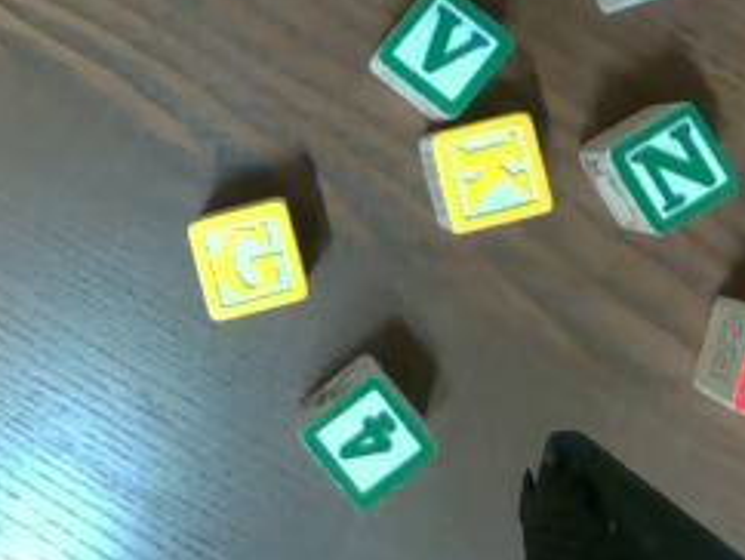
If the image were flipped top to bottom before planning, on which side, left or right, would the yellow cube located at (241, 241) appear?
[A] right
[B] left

[B]

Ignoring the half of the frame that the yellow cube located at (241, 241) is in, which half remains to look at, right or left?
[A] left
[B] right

[B]

